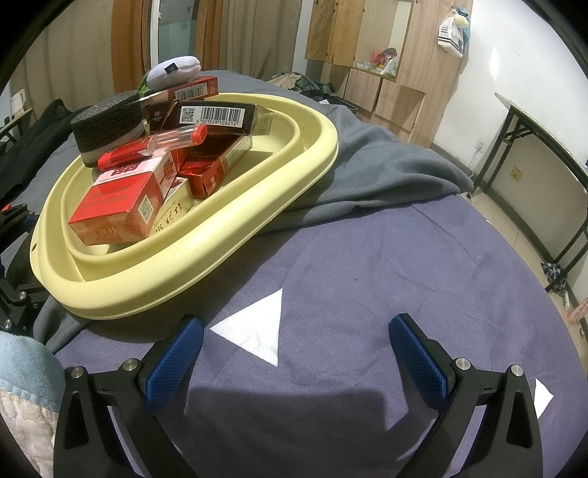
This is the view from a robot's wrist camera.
Prompt: depth of the surface at 249,106
Measure in cm.
Response: 12.6 cm

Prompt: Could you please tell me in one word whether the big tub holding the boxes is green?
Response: Yellow

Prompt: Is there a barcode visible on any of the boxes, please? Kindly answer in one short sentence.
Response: Yes, a barcode is visible on a box.

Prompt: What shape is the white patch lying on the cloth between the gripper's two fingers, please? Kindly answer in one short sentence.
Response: The white patch is a triangle.

Prompt: What is the distance between the camera and the spot seen at 386,166 (cm)?
Response: 18.1 cm

